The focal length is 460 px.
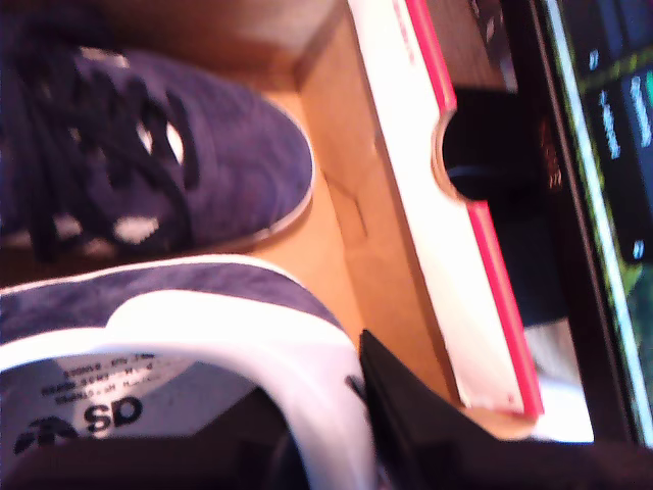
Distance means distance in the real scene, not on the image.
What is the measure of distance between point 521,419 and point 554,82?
149mm

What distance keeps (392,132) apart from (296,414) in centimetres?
16.7

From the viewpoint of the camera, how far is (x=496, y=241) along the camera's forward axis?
0.620 ft

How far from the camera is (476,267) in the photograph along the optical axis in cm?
19.2

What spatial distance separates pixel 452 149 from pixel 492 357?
0.300 feet

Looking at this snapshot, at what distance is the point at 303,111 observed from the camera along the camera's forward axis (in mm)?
310

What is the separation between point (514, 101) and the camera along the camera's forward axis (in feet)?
0.77

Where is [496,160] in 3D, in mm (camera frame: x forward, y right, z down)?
(227, 80, -41)

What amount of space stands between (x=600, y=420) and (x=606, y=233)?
0.09 metres

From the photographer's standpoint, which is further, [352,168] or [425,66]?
[352,168]

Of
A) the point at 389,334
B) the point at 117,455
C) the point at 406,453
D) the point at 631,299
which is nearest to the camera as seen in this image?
the point at 117,455

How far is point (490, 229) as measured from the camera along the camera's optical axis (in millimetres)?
189

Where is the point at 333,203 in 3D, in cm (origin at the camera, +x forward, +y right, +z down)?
(30.1, 0.0, -2.7)

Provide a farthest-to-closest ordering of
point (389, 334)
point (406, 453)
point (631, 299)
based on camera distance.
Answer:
point (389, 334)
point (631, 299)
point (406, 453)

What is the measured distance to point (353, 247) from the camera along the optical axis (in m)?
0.29

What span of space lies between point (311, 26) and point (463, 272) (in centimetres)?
16.6

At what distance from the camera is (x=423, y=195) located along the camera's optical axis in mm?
213

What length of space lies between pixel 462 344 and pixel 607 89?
0.12 m

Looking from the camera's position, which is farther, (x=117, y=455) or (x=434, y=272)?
(x=434, y=272)

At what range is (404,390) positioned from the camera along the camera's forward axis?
0.10m

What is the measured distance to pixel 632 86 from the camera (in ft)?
0.62

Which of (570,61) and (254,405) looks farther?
(570,61)

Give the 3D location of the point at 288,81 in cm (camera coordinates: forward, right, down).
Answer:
(30.9, -2.9, -10.9)
